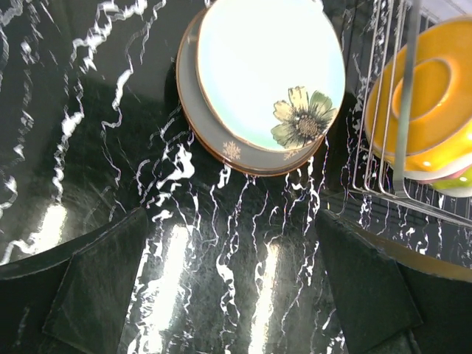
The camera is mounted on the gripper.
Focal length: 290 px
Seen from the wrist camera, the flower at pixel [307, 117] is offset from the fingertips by 9.0cm to the right.
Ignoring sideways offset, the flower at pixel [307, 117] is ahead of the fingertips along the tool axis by 21.6cm.
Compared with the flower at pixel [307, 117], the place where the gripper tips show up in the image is lower.
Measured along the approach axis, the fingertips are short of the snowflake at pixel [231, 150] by 15.7cm.
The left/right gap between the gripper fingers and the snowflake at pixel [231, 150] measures 0.5cm to the left.
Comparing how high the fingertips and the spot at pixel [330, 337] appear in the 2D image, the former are higher.
